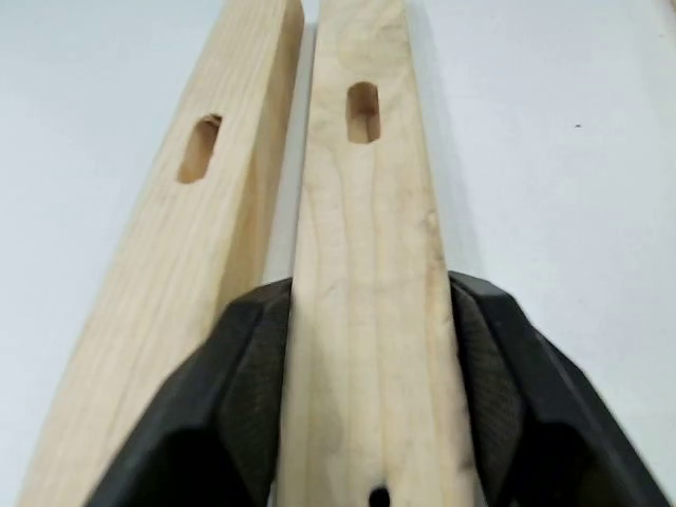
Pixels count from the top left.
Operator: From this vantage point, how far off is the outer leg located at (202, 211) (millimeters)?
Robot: 99 millimeters.
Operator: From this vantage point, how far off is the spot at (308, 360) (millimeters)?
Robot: 78 millimeters.
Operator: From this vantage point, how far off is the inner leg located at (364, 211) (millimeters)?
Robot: 94 millimeters.
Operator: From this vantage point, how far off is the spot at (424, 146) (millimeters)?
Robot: 102 millimeters.
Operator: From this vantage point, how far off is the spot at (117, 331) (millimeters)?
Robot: 84 millimeters.
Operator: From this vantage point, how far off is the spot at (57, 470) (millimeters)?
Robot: 71 millimeters.
